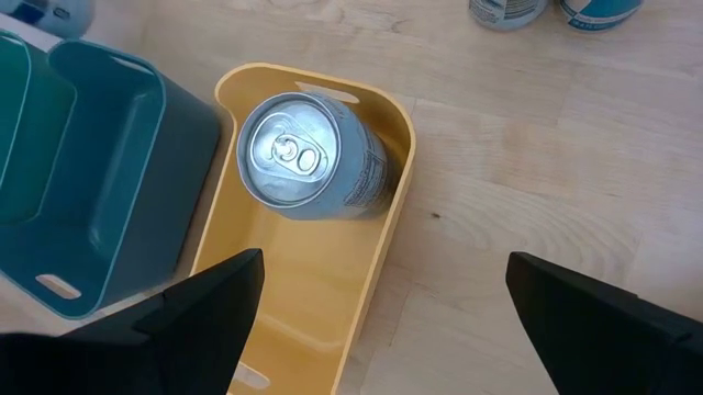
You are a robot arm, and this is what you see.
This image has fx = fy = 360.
Query: Measuring horizontal pixel position from the image's left edge, is the silver can at (315, 171) farther from that edge than the silver-and-blue soda can at (604, 17)? Return JSON.
Result: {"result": "no"}
Query: Tap the silver-and-blue soda can at (604, 17) on its left side, camera view. Does the silver-and-blue soda can at (604, 17) end up closer or farther, relative to the silver can at (315, 171)? Return JSON.
Result: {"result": "farther"}
